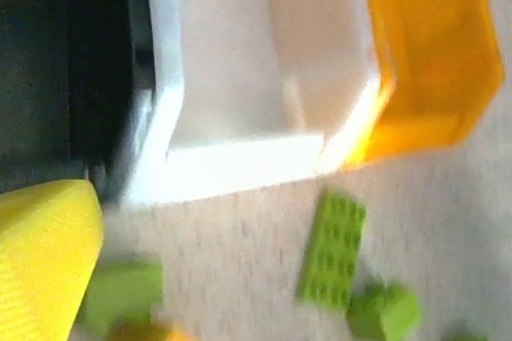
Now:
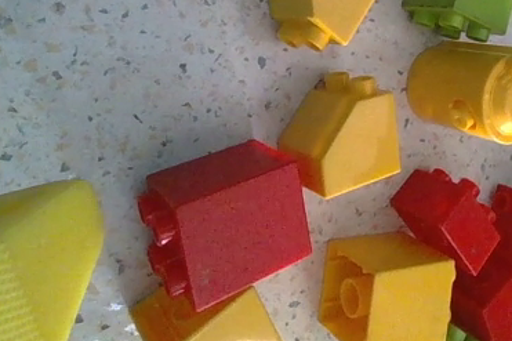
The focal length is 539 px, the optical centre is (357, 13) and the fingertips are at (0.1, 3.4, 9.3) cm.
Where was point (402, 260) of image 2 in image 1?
out of view
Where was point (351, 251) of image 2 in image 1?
out of view
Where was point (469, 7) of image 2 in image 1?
[110, 308]
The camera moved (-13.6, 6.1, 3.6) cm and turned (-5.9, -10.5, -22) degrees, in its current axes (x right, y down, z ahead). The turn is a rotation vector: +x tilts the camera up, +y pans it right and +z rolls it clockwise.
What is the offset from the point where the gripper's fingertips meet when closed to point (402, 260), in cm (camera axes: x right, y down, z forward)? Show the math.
Same point in image 1: out of view, so can't triangulate
Estimated depth ≈ 19.8 cm
Right of the camera = (x − centre x) × depth ÷ focal length = (402 − 357) × 19.8 ÷ 539 = 1.7 cm
Down from the camera = (y − centre y) × depth ÷ focal length = (260 − 13) × 19.8 ÷ 539 = 9.1 cm
Offset = (right, down, depth) − fingertips = (1.7, 9.1, 19.8) − (0.1, 3.4, 9.3) = (1.6, 5.7, 10.5) cm
Between the fingers? no
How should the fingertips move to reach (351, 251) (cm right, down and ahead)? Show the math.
Same point in image 1: out of view, so can't triangulate
Estimated depth ≈ 20.1 cm
Right of the camera = (x − centre x) × depth ÷ focal length = (351 − 357) × 20.1 ÷ 539 = -0.2 cm
Down from the camera = (y − centre y) × depth ÷ focal length = (251 − 13) × 20.1 ÷ 539 = 8.9 cm
Offset = (right, down, depth) − fingertips = (-0.2, 8.9, 20.1) − (0.1, 3.4, 9.3) = (-0.3, 5.5, 10.8) cm
Between the fingers? no
